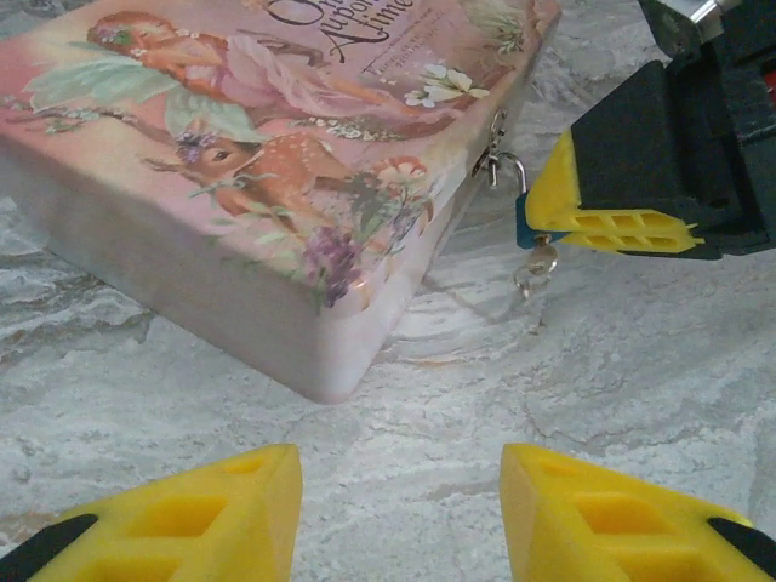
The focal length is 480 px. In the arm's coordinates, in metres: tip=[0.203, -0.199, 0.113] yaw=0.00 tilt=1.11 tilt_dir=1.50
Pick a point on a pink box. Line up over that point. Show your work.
Pink box: at (244, 182)
Spot straight below the gripper: (365, 555)
Gap right in the picture ≈ -0.050 m
Gap up in the picture ≈ 0.094 m
Picture right, in the arm's axes = (cos(yaw), sin(yaw)) = (cos(0.00), sin(0.00)) = (1.000, 0.000)
Picture up, in the arm's axes = (-sin(yaw), cos(yaw)) = (0.000, 1.000)
Move = gap right × picture right + gap up × picture up = -0.050 × (1.000, 0.000) + 0.094 × (0.000, 1.000) = (-0.050, 0.094) m
Goal = tip + move = (0.203, -0.199) + (-0.050, 0.094) = (0.153, -0.105) m
Length of the move = √((-0.050)² + 0.094²) = 0.106 m
Lined up before moving (within 0.02 m)? 0.106 ≥ 0.02, so no
